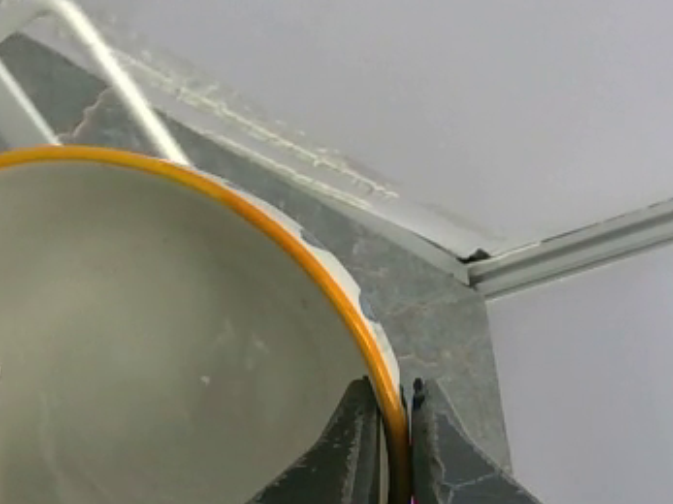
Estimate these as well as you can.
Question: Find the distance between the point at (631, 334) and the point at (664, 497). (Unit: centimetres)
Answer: The vector from the point at (631, 334) to the point at (664, 497) has a length of 14.3cm.

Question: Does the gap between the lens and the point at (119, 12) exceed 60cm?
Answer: no

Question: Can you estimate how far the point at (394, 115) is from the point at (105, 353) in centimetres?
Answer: The straight-line distance between the point at (105, 353) and the point at (394, 115) is 32.6cm.

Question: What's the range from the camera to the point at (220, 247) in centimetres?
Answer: The camera's distance to the point at (220, 247) comes out to 14.8cm.

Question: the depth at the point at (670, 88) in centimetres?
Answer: The photo places the point at (670, 88) at a depth of 46.2cm.

